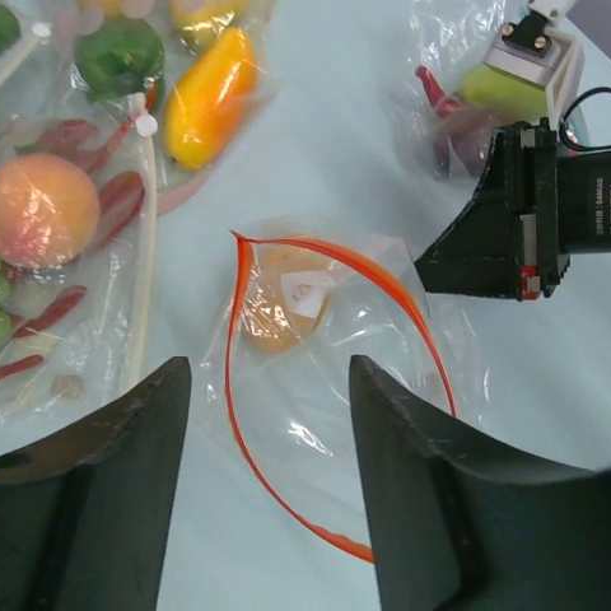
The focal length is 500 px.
I'd like the real length of the yellow-orange fake fruit at (x=211, y=98), please. Report lengths in centimetres.
10.6

How much is the distance from the bag at (x=8, y=242) to the yellow-orange fake fruit at (x=211, y=98)? Report lengths in centimetres.
18.9

Which is farther out, the yellow-orange fake fruit at (x=211, y=98) or the bumpy orange toy food at (x=42, y=204)?
yellow-orange fake fruit

check: width of the yellow-orange fake fruit at (x=211, y=98) < 2.8 centimetres? (Y/N)
N.

How far from the camera would you say the bag at (x=8, y=242) is? Report lengths in centimetres.
31.7

